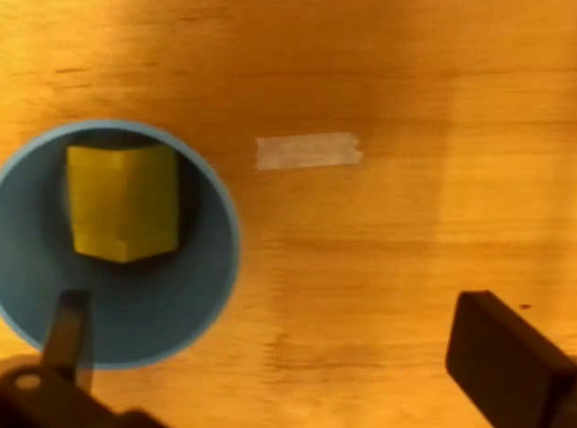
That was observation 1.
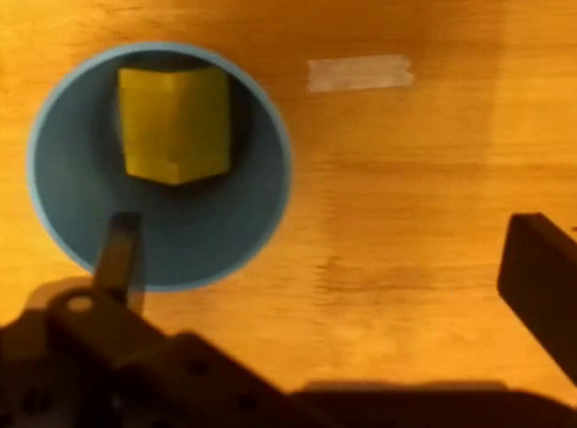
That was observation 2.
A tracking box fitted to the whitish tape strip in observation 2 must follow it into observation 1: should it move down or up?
Down.
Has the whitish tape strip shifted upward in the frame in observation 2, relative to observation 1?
Yes.
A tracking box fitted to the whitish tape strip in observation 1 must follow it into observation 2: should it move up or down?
Up.
